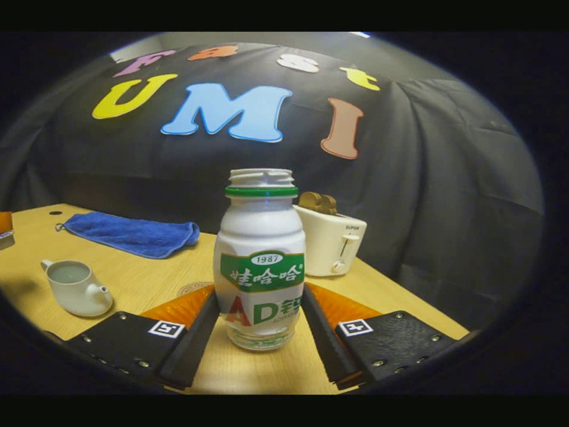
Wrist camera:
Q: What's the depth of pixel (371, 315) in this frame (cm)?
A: About 8.3 cm.
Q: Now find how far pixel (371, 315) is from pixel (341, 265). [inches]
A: About 12.6 in.
